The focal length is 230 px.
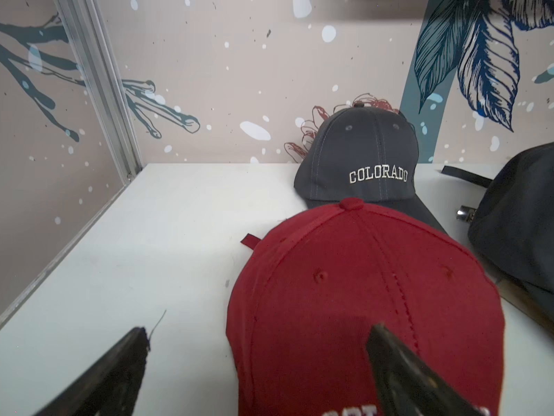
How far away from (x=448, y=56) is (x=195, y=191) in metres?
0.492

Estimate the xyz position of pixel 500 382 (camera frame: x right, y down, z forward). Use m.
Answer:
(0.099, 0.073, 0.116)

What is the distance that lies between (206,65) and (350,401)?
46.8 cm

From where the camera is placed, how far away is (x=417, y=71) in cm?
44.4

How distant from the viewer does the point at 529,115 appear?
1.625 feet

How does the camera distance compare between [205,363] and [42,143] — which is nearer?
[205,363]

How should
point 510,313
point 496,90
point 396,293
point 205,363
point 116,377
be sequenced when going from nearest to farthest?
point 116,377
point 396,293
point 205,363
point 510,313
point 496,90

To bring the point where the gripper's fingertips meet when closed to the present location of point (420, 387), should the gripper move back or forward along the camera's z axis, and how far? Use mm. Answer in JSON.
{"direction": "back", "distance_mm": 25}

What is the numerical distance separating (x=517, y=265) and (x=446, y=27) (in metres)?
0.379

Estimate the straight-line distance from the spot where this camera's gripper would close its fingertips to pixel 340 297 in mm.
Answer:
47

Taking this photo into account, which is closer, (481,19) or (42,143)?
(42,143)

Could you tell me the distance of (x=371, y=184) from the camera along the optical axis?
30.5 centimetres

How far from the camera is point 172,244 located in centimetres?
28.4

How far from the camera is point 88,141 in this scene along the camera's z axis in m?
0.379

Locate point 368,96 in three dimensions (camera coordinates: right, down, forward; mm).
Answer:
(171, -198, 461)

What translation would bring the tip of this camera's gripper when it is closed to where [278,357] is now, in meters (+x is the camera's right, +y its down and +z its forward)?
(0.010, 0.020, 0.021)

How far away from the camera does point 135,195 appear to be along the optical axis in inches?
14.40

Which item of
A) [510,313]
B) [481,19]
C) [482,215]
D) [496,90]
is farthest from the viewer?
[496,90]

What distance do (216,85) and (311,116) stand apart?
0.193 metres

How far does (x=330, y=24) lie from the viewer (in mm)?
395

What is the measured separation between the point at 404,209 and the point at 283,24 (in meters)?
0.335

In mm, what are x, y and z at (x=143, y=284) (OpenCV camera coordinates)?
(-143, 76, 238)

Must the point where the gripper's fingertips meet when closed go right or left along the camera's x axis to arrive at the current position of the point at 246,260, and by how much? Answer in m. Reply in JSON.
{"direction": "left", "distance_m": 0.027}

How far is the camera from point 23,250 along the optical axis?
0.900 ft

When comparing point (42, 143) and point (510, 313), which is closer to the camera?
point (510, 313)

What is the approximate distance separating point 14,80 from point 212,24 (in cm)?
28.6

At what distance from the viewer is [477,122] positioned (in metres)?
0.495
